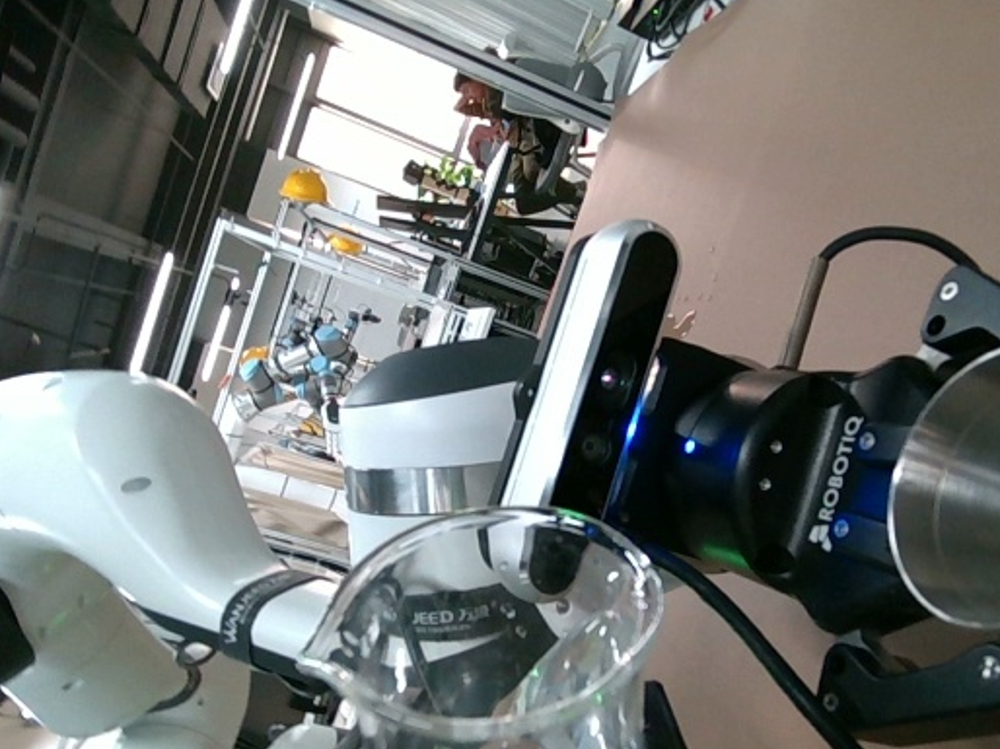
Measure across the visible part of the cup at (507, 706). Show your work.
True size ≈ 4.8 cm
Edge pixels: (353, 706), (641, 706)
Size in pixels = 641 - 353 = 288 px
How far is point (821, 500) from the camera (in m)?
0.21
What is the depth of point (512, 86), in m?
1.36
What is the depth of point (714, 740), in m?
0.49
